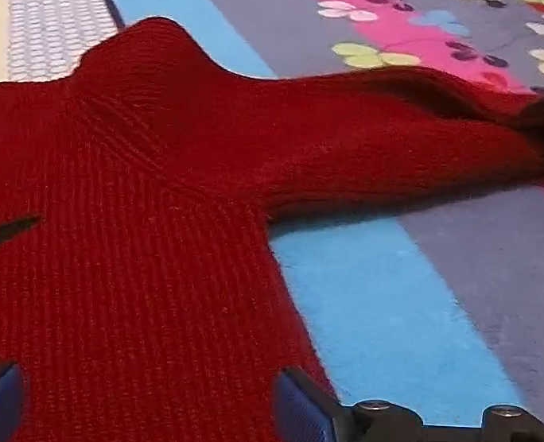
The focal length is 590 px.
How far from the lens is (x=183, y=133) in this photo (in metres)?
0.345

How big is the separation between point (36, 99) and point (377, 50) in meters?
0.305

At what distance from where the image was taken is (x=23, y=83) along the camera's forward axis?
0.395m

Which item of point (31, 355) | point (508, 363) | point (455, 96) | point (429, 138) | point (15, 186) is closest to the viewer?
point (31, 355)

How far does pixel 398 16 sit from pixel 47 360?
0.516m

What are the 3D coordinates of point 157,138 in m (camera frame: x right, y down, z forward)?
(-0.065, -0.047, 0.335)

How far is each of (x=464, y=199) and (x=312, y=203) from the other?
10.5 cm

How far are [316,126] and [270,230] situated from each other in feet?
0.289

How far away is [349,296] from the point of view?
0.288 meters

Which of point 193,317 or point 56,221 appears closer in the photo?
point 193,317

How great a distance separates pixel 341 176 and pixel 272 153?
0.044 meters

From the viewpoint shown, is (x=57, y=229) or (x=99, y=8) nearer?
(x=57, y=229)

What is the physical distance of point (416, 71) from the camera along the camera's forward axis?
0.411m

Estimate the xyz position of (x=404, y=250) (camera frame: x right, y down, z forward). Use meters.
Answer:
(0.072, 0.015, 0.317)

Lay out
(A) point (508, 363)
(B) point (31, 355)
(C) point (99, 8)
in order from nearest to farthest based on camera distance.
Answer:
(B) point (31, 355), (A) point (508, 363), (C) point (99, 8)

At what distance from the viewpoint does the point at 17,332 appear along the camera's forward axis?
239mm

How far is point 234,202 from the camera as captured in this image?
304 millimetres

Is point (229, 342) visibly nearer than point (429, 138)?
Yes

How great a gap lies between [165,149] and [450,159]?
16.7 centimetres

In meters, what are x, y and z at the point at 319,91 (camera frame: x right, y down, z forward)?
(0.035, -0.090, 0.409)

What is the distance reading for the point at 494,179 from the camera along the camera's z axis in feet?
1.206

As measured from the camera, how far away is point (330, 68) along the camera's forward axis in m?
0.486

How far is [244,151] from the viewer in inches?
13.52
